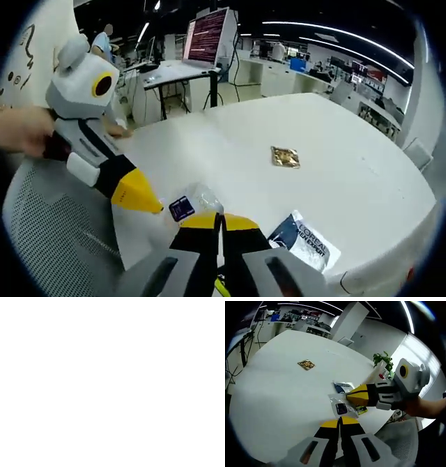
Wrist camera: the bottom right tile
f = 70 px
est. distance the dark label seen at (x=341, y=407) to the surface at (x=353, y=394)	1.4 inches.
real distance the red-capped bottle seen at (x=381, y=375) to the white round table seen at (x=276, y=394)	16.1 inches.
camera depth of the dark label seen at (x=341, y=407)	5.6 inches.
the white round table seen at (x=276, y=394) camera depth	5.8 inches.
